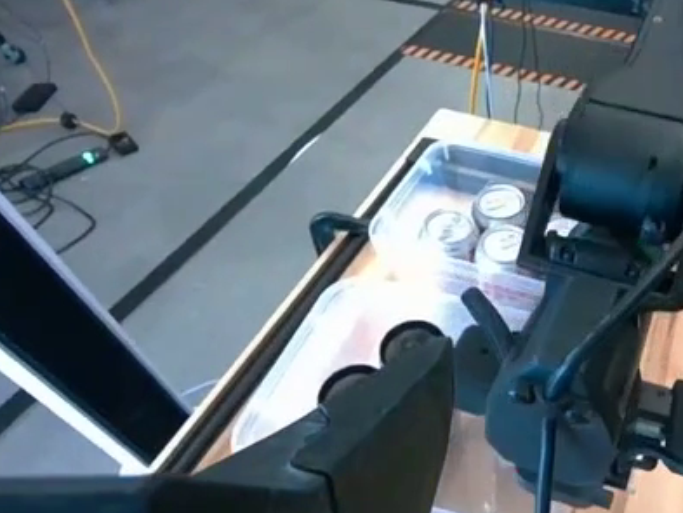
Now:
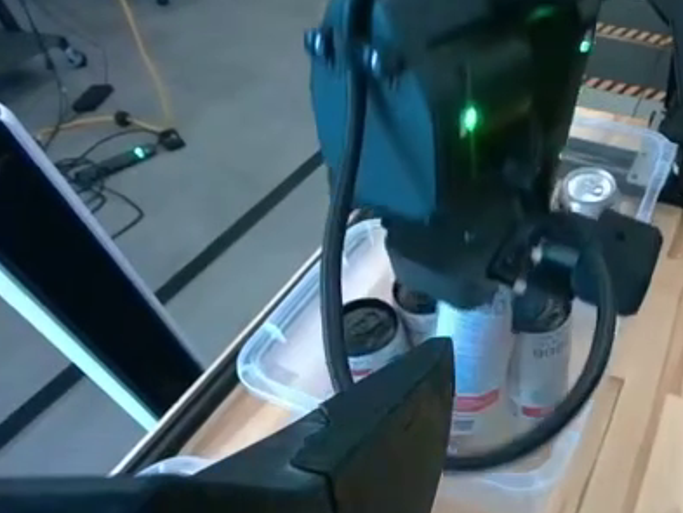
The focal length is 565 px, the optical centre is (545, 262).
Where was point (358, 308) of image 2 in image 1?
[345, 376]
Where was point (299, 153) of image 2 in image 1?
[261, 157]
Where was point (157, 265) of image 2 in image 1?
[112, 278]
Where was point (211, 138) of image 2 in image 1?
[168, 140]
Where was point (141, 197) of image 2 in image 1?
[93, 204]
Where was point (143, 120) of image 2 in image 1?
[91, 123]
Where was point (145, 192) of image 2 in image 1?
[97, 198]
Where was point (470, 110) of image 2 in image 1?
moved
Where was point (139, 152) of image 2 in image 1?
[89, 157]
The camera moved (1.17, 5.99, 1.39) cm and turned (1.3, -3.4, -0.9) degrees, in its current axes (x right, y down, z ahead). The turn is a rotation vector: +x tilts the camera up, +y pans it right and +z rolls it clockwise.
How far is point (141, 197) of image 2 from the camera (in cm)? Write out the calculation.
In image 1: (93, 204)
Lens distortion: too large to triangulate
Estimated depth ≈ 210.7 cm
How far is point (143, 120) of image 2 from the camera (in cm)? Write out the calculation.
In image 1: (91, 123)
Lens distortion: too large to triangulate
Estimated depth ≈ 246.3 cm
